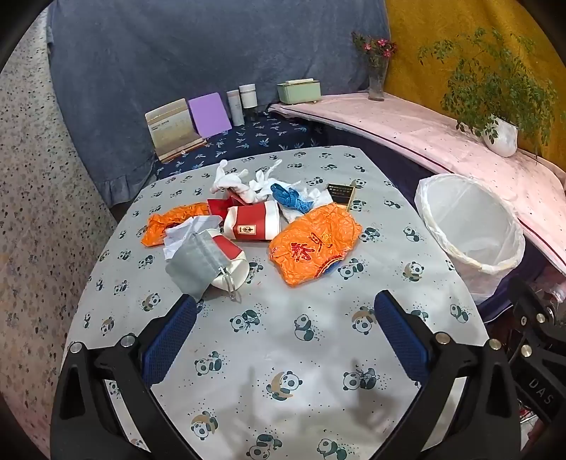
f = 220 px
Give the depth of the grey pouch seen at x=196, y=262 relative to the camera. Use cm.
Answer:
26.3 centimeters
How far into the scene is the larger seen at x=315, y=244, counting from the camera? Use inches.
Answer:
11.3 inches
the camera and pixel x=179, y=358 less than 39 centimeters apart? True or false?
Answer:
True
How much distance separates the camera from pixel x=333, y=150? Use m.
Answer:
0.561 meters
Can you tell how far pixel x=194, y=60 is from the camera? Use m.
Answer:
0.705 meters
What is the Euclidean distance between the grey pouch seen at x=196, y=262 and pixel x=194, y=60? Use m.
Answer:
0.971 meters
